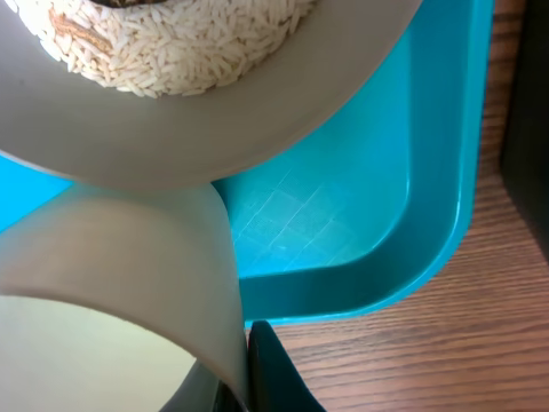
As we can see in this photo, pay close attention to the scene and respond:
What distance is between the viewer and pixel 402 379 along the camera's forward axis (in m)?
0.20

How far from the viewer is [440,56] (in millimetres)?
107

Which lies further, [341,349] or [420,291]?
[341,349]

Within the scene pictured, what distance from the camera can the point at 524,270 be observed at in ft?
0.53

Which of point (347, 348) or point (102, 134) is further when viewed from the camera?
point (347, 348)

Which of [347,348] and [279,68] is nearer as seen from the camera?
[279,68]

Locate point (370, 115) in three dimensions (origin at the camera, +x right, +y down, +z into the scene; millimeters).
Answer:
(30, -29, 122)

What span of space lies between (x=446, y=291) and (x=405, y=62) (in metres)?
0.10

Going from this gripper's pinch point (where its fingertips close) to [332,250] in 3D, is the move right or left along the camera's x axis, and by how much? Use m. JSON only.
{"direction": "right", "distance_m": 0.031}

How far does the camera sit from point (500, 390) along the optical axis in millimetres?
203

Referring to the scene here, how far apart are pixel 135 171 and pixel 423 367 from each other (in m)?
0.18

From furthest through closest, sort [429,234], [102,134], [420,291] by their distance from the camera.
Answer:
[420,291]
[429,234]
[102,134]

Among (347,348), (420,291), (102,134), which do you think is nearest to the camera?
(102,134)

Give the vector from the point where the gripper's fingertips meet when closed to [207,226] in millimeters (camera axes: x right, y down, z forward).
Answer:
(-11, -29, 10)

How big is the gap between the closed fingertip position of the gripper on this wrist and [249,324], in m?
0.06

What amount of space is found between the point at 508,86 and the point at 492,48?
14mm

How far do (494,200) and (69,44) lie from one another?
153 millimetres

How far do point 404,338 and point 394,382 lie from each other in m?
0.04

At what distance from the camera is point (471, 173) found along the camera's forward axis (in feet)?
0.39

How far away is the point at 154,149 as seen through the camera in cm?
9.8

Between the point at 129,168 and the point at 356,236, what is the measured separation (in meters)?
0.09

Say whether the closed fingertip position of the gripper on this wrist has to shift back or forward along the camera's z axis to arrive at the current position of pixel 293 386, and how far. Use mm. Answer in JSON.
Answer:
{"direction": "back", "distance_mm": 33}

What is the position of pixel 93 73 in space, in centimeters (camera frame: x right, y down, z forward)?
(-5.5, -4.0, 10.8)

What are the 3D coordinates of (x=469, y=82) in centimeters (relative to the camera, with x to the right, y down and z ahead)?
(5.2, -3.3, 10.3)

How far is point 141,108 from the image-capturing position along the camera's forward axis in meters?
0.11

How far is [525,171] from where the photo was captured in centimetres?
11.4

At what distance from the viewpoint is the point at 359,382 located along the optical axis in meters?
0.20
